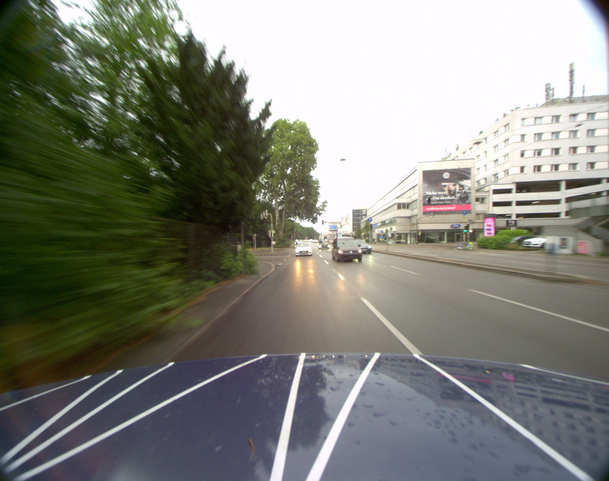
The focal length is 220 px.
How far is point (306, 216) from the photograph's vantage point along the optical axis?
54524 mm

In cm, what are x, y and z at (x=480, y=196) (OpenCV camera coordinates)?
(3868, -959, 4865)

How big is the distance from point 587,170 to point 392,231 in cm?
3873

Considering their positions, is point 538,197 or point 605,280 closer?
point 605,280

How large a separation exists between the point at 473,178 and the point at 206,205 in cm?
5967

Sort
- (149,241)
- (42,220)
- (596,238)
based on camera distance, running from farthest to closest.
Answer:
(596,238), (149,241), (42,220)

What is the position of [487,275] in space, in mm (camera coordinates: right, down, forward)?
(7599, 1441, 9159)

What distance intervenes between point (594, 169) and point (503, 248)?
43835mm

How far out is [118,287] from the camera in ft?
9.12

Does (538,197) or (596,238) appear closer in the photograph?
(596,238)

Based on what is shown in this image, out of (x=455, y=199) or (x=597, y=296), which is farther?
(x=455, y=199)

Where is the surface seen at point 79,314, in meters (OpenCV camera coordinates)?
(-2.44, 0.80, 2.35)

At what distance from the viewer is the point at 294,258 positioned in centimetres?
2132

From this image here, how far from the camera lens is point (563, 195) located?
45971 millimetres

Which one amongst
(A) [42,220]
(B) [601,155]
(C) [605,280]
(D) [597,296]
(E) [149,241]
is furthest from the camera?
(B) [601,155]

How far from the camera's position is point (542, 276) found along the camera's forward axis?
7870mm

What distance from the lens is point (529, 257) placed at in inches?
674

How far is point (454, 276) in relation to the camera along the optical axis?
9.18 m

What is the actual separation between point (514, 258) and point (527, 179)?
1781 inches

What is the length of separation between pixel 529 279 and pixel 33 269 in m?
11.8

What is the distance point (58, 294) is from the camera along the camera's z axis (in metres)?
2.49

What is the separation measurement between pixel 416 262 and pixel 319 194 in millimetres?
42610

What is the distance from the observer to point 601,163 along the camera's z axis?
1764 inches
